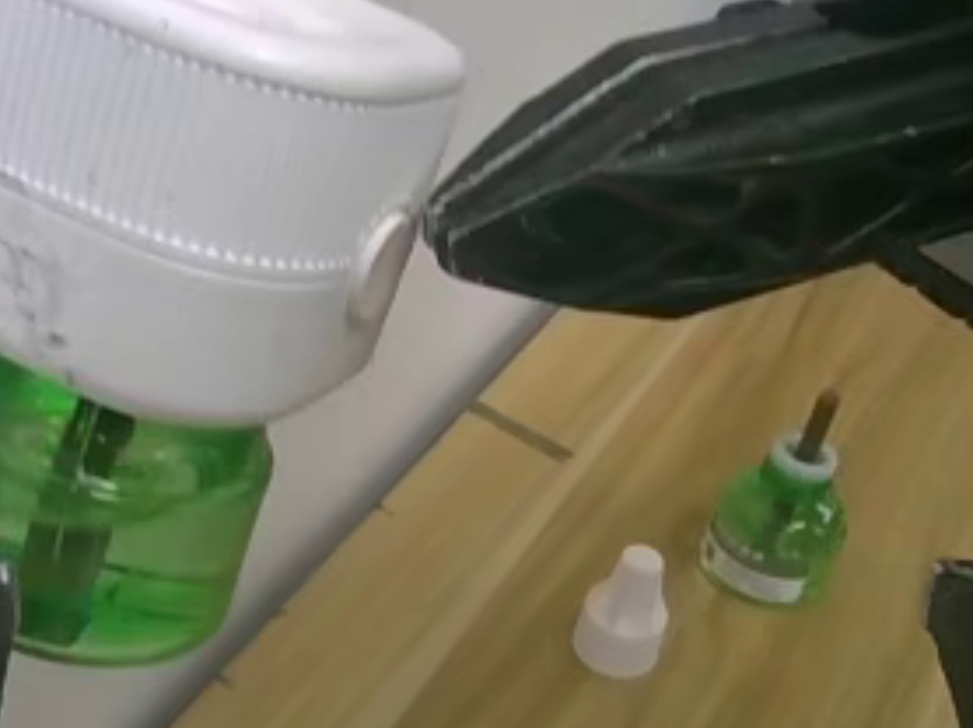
In the real world, how wide is the loose white cap at [628, 617]? (in mm) Roughly is fine. Don't use digits. Answer: Twenty-seven millimetres
How long would a straight line from the small green bottle at [782, 523] to the loose white cap at [628, 617] be? (in mm) Roughly is fine. Don't use digits. Answer: Sixty-four millimetres
Guess how far the small green bottle at [782, 523] is from the lens. (in mm) Roughly is fine. Don't use digits. Answer: Four hundred forty-four millimetres
How long does the loose white cap at [628, 617] measure from end to end? (in mm) Roughly is fine. Don't use digits. Answer: Thirty-eight millimetres
